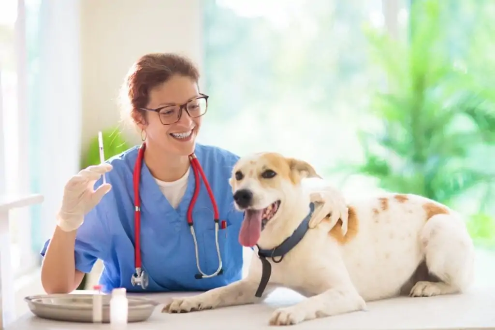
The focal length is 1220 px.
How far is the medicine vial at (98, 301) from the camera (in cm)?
221.0
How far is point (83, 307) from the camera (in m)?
2.227
